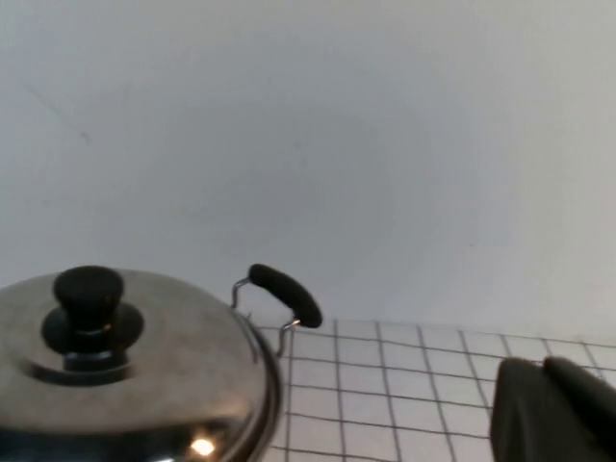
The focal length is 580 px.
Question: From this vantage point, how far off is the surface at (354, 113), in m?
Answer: 0.528 m.

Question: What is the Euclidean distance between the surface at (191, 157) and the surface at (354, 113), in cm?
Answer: 15.7 cm.

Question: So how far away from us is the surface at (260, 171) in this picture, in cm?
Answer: 55.6 cm.

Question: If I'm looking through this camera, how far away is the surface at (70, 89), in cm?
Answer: 51.2 cm.

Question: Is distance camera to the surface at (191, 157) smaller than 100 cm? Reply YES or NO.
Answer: YES.

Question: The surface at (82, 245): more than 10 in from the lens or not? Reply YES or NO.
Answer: YES.

